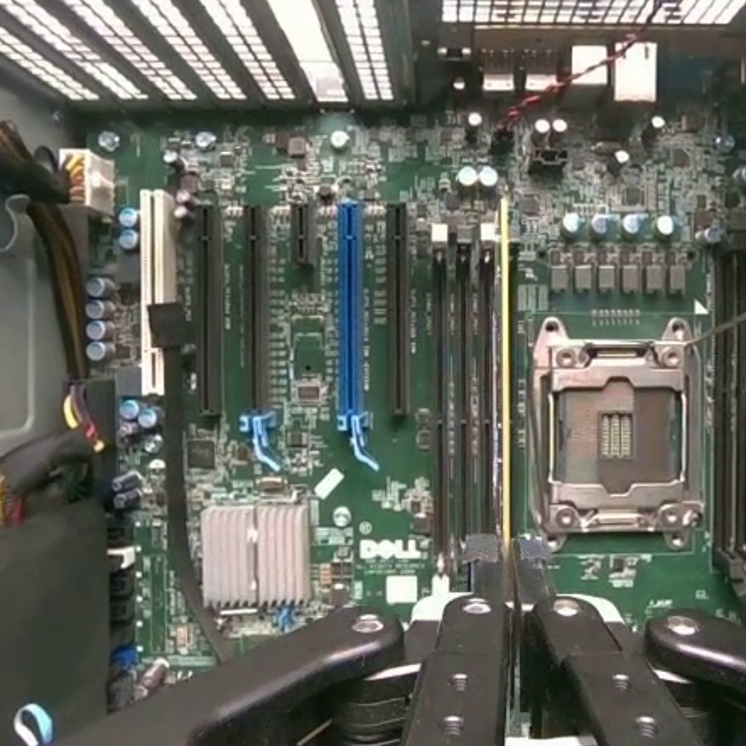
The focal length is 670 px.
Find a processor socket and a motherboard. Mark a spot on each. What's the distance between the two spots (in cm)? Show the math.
Processor socket: pixel (616, 414), depth ~ 29.1 cm
Motherboard: pixel (454, 318), depth ~ 29.0 cm
Offset across the image ~ 8.2 cm
Depth offset = 29.1 - 29.0 = 0.1 cm
Distance = sqrt(offset across the image**2 + depth offset**2) = sqrt(8.2**2 + 0.1**2) = 8.2 cm
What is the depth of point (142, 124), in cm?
28.7
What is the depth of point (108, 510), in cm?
28.5
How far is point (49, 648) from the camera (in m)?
0.226
